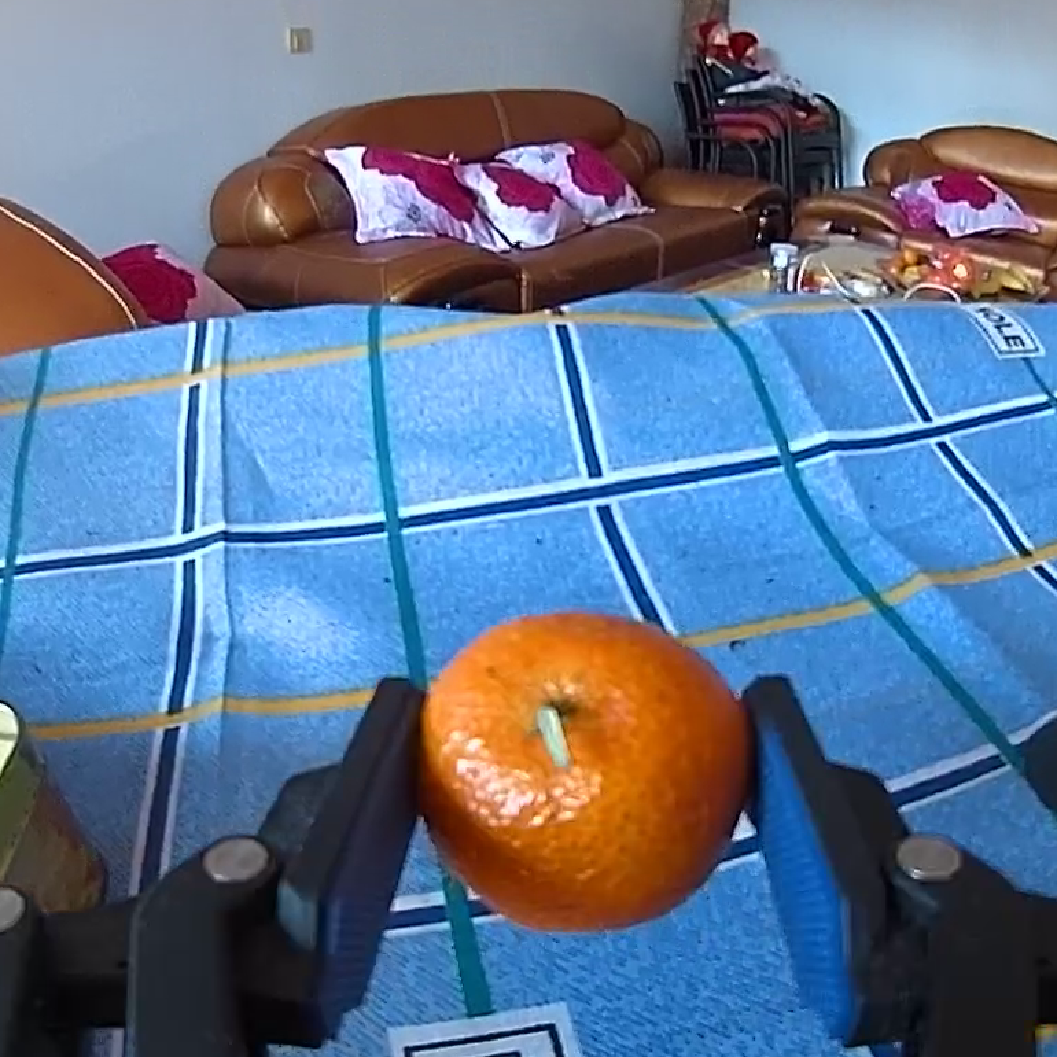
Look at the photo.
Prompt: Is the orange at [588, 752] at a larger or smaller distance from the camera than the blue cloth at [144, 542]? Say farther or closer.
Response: closer

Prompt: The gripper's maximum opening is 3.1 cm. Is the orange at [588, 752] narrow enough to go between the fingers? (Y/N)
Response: N

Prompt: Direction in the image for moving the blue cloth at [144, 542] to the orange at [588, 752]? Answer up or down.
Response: down

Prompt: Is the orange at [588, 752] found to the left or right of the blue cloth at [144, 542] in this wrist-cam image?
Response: right

